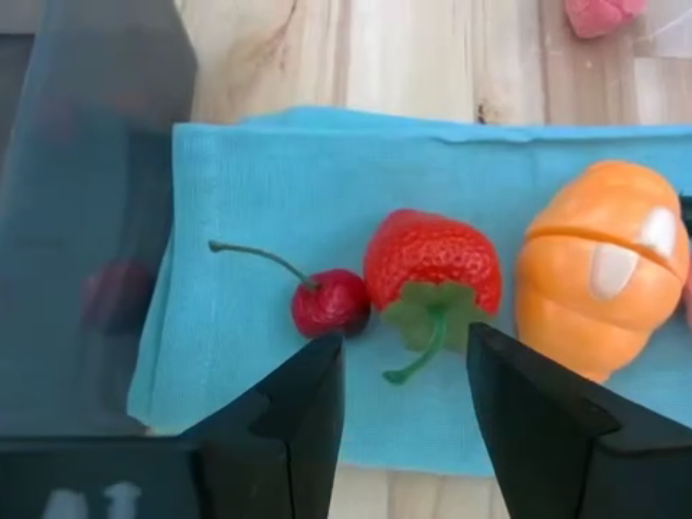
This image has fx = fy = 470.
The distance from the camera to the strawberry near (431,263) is 11.9 centimeters.
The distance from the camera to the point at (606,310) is 11.8 centimeters.
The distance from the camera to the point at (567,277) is 12.3 centimeters.
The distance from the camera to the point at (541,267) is 12.9 centimeters.
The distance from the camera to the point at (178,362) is 13.4 centimeters.
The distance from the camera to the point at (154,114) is 15.6 centimeters.
